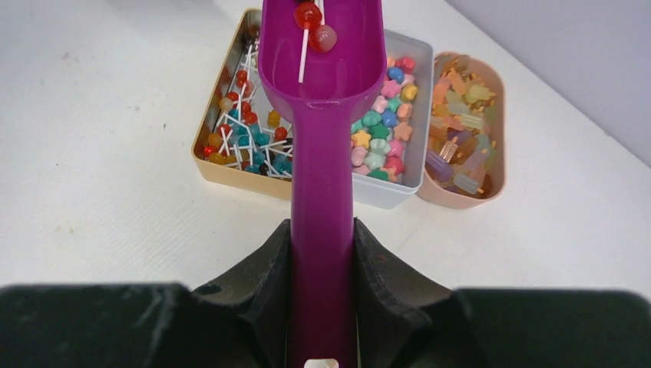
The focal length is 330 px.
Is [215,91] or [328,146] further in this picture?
[215,91]

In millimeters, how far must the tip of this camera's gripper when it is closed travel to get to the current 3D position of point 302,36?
93

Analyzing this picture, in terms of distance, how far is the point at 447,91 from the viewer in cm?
39.7

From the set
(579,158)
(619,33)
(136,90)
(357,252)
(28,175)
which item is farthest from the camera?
(579,158)

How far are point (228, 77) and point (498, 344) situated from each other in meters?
0.364

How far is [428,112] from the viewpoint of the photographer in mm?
342

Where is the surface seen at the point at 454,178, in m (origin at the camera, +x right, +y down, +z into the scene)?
(0.143, -0.010, 0.368)

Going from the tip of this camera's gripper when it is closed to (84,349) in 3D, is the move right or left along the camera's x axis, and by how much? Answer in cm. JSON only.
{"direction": "left", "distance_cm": 2.0}

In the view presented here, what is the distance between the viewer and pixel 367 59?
0.514ft

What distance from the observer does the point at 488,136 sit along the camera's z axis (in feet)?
1.299

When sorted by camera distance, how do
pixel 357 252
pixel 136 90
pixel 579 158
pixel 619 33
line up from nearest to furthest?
pixel 357 252 → pixel 136 90 → pixel 619 33 → pixel 579 158

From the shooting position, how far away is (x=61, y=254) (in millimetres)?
291

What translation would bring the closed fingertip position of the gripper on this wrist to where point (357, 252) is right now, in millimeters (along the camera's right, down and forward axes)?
(11, 4, -41)

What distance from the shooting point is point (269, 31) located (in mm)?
154

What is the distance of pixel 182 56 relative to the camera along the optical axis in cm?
38.0

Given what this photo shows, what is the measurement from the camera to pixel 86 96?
13.49 inches

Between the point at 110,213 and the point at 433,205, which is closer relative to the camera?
the point at 110,213

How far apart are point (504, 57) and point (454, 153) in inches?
8.46

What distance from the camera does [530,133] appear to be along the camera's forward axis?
17.42 inches

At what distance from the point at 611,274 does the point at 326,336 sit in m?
0.455

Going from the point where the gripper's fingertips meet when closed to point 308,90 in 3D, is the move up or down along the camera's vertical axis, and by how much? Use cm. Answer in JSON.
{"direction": "up", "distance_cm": 6.3}

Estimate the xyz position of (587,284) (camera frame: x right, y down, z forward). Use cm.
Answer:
(30.6, 11.4, 38.5)

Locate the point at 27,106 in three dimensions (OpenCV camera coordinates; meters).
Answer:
(-0.299, -0.080, 0.328)

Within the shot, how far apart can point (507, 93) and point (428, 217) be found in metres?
0.229

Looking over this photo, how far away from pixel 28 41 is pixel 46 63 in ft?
0.111

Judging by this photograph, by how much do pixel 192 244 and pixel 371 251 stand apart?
0.839 ft

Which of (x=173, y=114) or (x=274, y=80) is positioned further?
(x=173, y=114)
